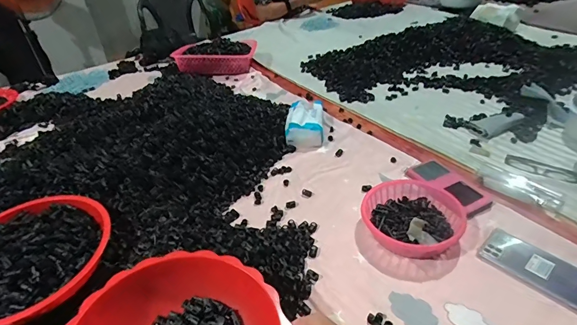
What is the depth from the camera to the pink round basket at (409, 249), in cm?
64.7
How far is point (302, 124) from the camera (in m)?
0.909
